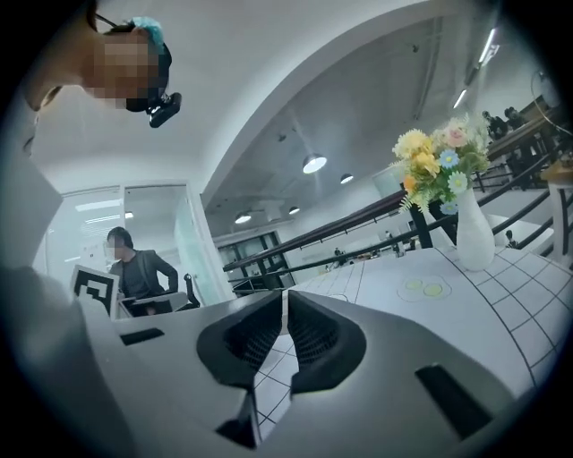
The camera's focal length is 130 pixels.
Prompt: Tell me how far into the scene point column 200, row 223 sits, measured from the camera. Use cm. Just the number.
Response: 166.6

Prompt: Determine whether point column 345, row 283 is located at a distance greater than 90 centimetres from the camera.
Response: no

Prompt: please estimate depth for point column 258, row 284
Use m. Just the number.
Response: 5.313

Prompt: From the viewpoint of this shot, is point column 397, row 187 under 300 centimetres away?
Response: no

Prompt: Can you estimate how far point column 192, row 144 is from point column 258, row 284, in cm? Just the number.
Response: 516.9

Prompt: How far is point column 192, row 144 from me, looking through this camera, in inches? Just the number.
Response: 73.6

